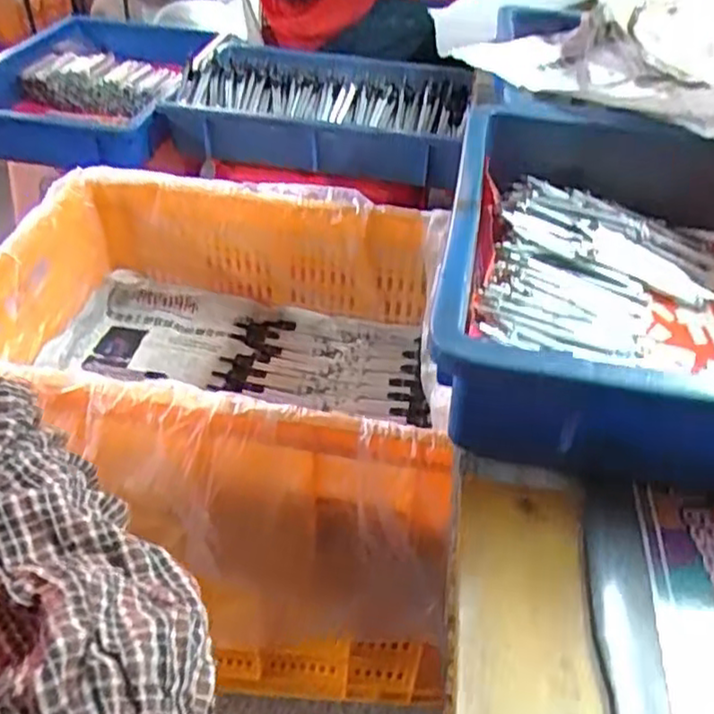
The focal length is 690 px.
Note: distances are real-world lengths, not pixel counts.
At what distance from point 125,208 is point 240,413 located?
0.40m

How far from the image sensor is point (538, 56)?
554mm

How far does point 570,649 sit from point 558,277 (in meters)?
0.24

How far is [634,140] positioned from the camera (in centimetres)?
49.4

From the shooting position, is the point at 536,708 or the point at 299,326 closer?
the point at 536,708

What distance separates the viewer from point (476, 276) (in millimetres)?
412

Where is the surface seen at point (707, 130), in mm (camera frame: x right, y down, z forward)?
(230, -149, 454)

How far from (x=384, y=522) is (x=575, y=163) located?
325 mm

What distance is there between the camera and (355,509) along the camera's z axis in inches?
23.01

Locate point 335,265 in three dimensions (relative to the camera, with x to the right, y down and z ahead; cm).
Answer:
(-2.6, -10.7, 80.3)

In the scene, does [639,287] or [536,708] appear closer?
[536,708]

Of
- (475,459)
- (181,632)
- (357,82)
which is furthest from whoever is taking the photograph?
(357,82)

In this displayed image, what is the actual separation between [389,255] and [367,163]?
18.3cm

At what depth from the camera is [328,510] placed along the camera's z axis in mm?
593

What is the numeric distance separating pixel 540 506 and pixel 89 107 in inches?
39.20

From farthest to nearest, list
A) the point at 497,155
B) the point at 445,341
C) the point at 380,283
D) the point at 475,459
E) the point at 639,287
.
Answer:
1. the point at 380,283
2. the point at 497,155
3. the point at 639,287
4. the point at 475,459
5. the point at 445,341

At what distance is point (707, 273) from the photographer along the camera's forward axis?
0.46m

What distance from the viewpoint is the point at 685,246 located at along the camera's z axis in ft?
1.57

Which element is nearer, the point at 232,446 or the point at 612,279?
the point at 612,279

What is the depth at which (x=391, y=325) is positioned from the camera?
83.7cm

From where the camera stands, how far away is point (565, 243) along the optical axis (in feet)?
1.48

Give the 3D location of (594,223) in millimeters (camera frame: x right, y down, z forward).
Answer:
(158, -89, 460)

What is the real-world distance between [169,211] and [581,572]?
0.65 meters
